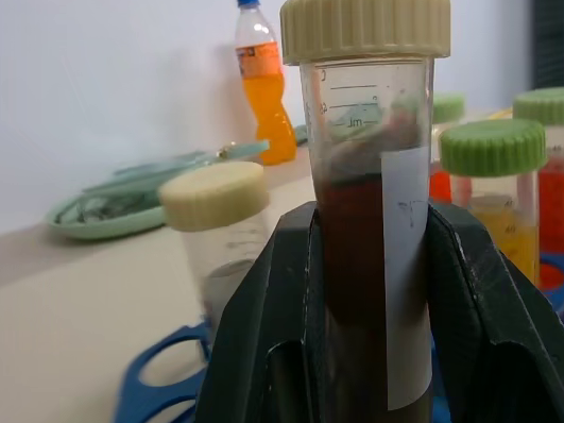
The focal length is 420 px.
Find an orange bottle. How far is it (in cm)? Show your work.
Pixel: (254, 39)
Edges: (242, 81), (281, 73)
Apparent span = sqrt((281 - 242)^2 + (81 - 73)^2) = 40 px
Actual span: about 5.8 cm
Depth = focal length * actual span / apparent span = 420 * 5.8 / 40 = 60.9 cm
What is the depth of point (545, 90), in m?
0.206
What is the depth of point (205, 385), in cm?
5.5
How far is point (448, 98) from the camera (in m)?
0.224
